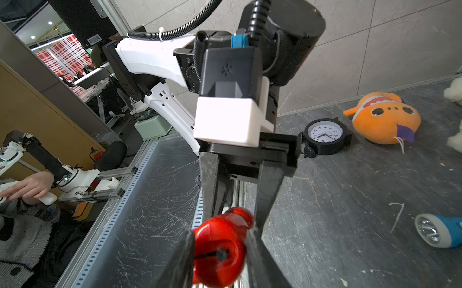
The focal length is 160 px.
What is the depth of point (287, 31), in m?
0.120
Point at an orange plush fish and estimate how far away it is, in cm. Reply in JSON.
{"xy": [385, 120], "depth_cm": 36.7}
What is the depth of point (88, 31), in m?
0.592
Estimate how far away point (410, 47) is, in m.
0.494
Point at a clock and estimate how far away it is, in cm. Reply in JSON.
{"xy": [326, 136], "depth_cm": 45.9}
